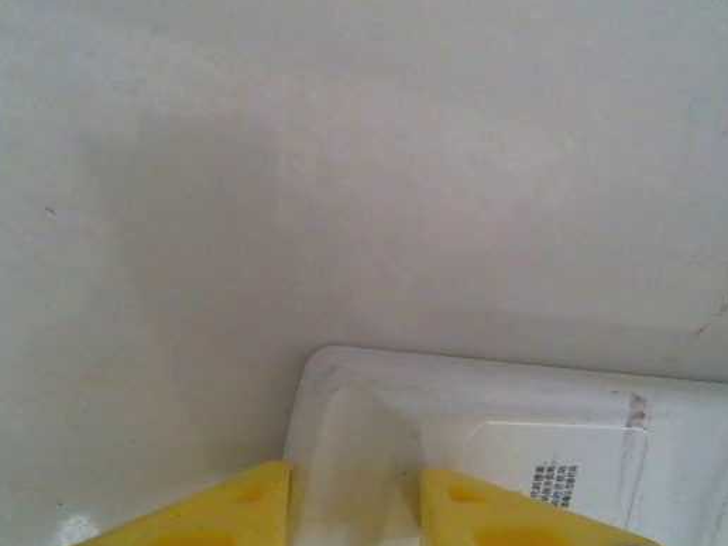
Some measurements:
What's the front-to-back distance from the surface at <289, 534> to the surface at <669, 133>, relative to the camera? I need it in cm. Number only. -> 2.8
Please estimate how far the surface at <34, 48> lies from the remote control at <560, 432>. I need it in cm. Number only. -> 10.4
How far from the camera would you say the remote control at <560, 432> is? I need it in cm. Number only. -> 9.9
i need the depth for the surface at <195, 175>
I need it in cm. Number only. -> 8.8
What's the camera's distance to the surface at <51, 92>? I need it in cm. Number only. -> 8.0
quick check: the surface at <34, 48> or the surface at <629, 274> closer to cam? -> surface at <34, 48>
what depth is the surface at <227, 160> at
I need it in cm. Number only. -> 8.9
